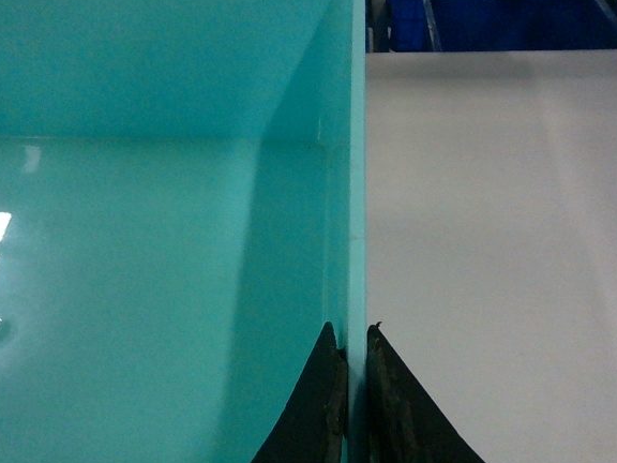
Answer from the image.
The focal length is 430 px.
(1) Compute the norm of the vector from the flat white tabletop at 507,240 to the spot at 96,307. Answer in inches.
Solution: 9.9 inches
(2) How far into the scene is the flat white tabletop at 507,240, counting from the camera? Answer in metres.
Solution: 0.291 metres
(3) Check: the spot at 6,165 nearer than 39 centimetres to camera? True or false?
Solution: true
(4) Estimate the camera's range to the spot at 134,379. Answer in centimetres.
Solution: 18.2 centimetres
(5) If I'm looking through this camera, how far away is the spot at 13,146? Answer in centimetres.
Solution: 23.7 centimetres
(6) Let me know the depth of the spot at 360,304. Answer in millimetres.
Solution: 92 millimetres
